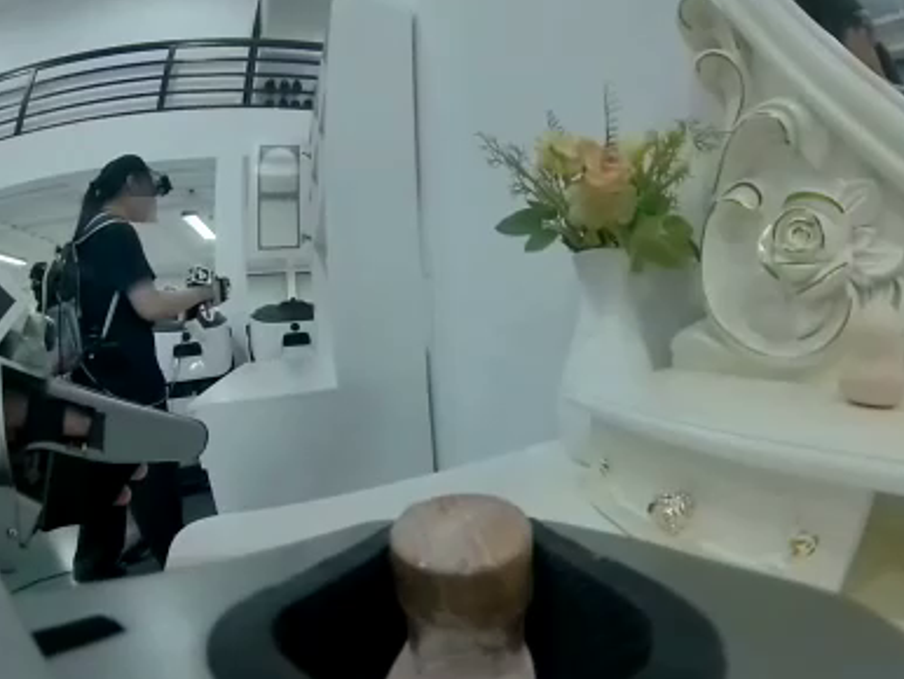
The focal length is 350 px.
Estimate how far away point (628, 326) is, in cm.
30.0
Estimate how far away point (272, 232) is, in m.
1.544
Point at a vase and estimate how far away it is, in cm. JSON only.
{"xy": [605, 357], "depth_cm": 30.4}
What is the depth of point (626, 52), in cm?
30.5
